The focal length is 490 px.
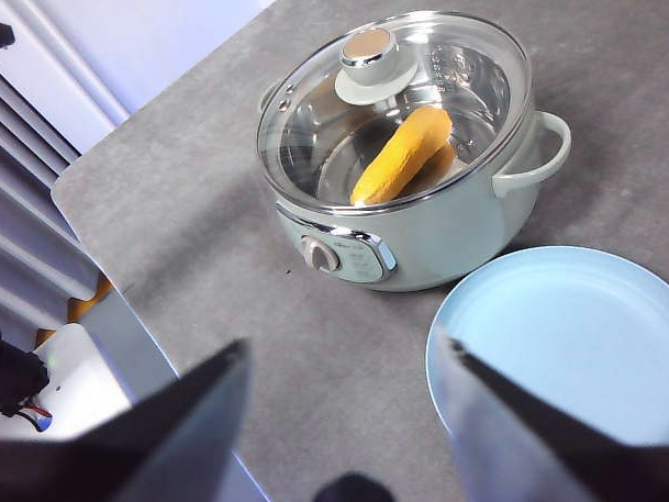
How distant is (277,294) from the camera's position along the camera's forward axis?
1.711 ft

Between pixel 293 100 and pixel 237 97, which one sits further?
pixel 237 97

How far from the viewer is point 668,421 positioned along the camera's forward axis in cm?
33.6

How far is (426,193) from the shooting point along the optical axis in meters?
0.35

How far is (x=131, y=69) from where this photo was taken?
4.558 ft

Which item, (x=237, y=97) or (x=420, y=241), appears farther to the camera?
(x=237, y=97)

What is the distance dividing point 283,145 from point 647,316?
1.098 ft

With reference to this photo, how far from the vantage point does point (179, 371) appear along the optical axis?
505 millimetres

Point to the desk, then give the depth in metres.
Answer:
[184, 199], 0.665 metres

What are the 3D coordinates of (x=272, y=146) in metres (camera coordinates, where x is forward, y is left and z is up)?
(0.453, 0.056, 0.095)

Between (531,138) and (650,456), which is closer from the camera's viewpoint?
(650,456)

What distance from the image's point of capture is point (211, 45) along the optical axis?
143.3 centimetres

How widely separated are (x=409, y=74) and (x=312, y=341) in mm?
255

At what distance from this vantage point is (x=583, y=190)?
0.47 metres

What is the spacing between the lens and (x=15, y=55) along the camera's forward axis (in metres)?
1.25

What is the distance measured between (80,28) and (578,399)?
1402 mm

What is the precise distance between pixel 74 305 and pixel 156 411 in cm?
176.8

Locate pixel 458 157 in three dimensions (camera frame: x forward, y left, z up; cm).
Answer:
(48.6, -12.2, 9.2)
